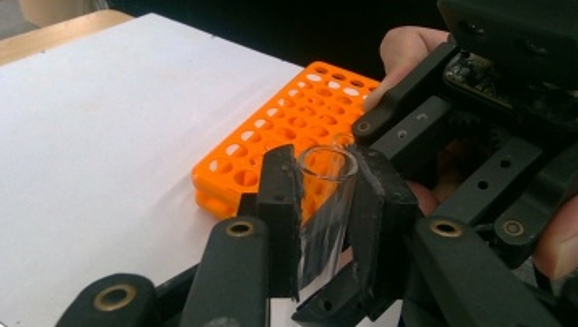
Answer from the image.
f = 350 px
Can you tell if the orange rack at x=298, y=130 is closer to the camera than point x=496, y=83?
no

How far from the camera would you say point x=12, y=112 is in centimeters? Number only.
34.8

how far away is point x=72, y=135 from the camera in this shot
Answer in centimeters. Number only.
33.6

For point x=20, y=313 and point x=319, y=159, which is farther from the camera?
point x=20, y=313

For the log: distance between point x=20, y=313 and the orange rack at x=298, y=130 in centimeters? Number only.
23.8

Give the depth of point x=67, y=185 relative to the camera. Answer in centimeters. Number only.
28.9

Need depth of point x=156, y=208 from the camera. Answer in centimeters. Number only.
28.7

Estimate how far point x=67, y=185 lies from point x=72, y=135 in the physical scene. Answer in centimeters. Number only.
7.0

